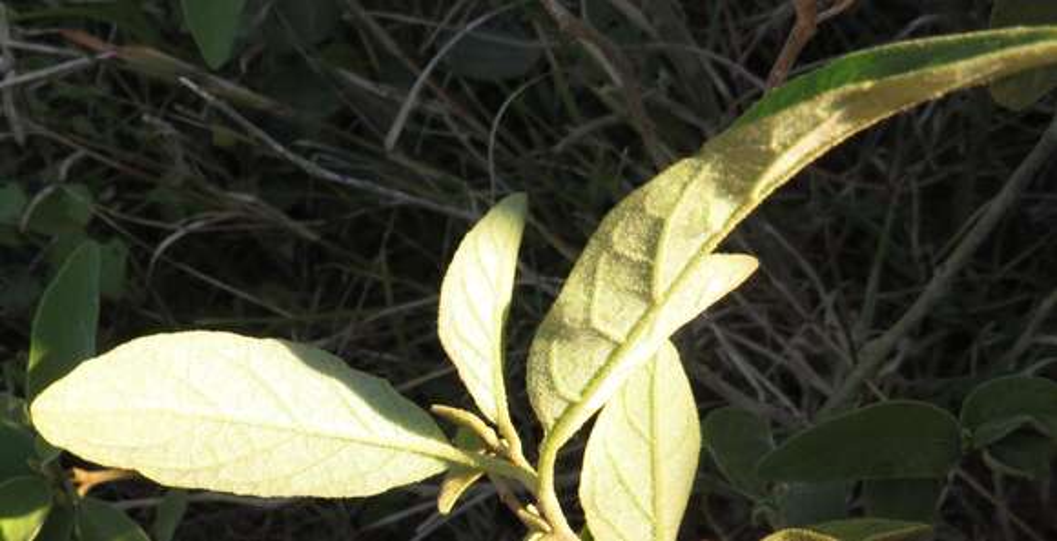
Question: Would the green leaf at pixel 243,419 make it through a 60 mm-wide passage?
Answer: yes

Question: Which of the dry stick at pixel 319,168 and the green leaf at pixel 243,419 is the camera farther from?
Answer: the dry stick

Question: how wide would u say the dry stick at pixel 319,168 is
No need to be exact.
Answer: 3 mm

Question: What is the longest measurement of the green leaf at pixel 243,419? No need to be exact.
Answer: 80 mm

